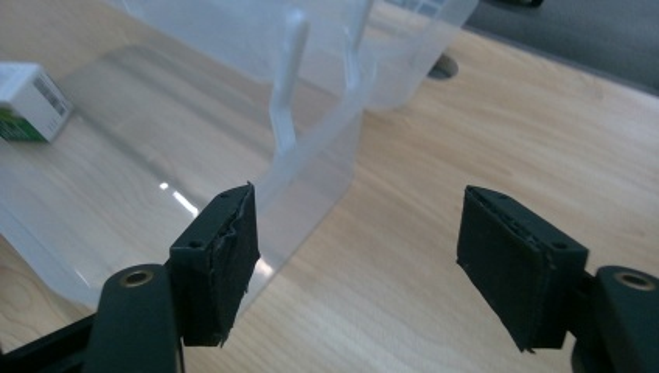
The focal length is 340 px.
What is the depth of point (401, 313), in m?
0.211
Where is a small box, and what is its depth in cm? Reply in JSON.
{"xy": [34, 106], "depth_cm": 26.9}
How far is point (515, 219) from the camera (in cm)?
7.9
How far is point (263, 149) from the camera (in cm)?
28.4
